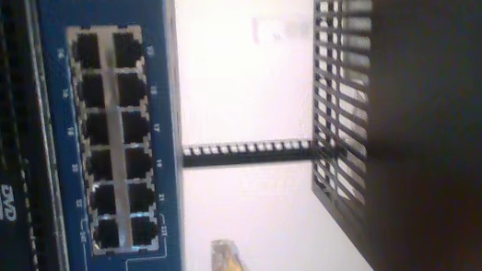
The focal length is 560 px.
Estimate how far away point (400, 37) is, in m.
0.373
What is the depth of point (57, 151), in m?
0.207
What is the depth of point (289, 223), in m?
2.857
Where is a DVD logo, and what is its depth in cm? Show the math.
Pixel: (3, 194)
Edge pixels: (2, 184), (7, 218)
Size in pixels = √((7 − 2)² + (218 − 184)²) = 34 px
Actual size ≈ 1.2 cm
Distance from the camera = focal length × actual size ÷ size in pixels = 560 × 1.2 ÷ 34 = 19.8 cm
